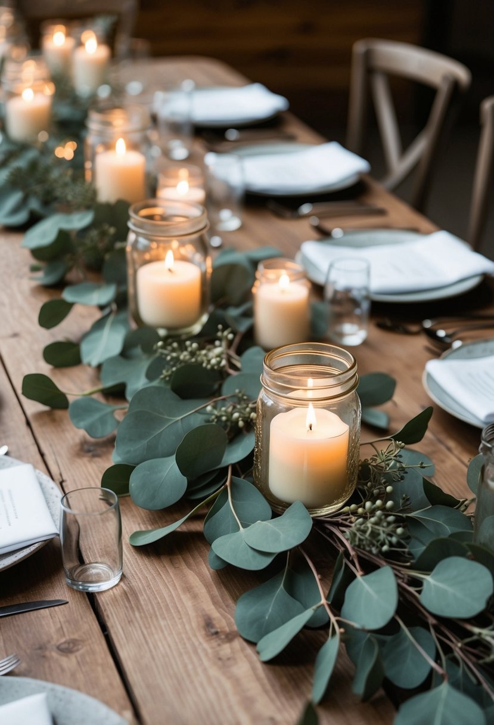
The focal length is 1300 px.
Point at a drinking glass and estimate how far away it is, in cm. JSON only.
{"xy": [91, 539], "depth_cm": 114.7}
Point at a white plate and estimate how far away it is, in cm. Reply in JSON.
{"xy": [389, 239], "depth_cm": 181.4}
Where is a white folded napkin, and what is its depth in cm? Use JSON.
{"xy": [303, 169], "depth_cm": 207.3}
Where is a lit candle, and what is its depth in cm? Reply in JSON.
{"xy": [308, 456], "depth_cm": 117.4}
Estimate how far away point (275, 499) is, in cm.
120.2
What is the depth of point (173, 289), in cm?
147.9
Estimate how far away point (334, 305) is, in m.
1.576
